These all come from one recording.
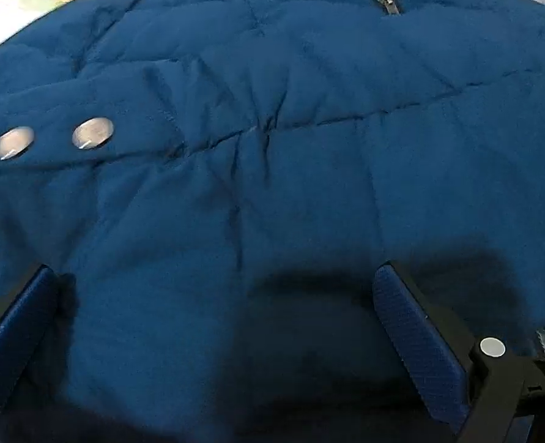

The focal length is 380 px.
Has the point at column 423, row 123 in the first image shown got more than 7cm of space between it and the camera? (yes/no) Yes
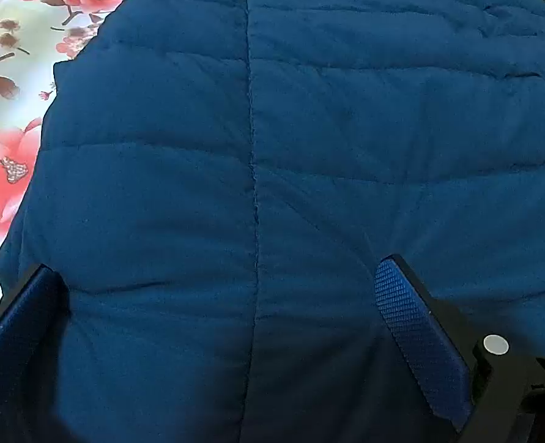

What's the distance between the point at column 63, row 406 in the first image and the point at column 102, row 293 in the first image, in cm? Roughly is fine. 4cm
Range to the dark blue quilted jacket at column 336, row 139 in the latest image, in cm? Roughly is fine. 13cm
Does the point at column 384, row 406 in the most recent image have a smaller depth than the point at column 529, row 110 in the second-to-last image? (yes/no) Yes
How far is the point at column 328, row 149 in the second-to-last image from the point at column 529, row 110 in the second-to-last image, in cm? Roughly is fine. 11cm
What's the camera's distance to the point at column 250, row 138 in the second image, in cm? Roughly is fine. 13cm
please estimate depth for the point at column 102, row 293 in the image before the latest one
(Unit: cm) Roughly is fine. 10cm
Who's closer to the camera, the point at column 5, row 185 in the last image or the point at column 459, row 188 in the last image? The point at column 459, row 188 in the last image
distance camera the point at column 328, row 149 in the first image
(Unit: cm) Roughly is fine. 13cm
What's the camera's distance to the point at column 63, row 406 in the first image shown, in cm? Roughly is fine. 8cm
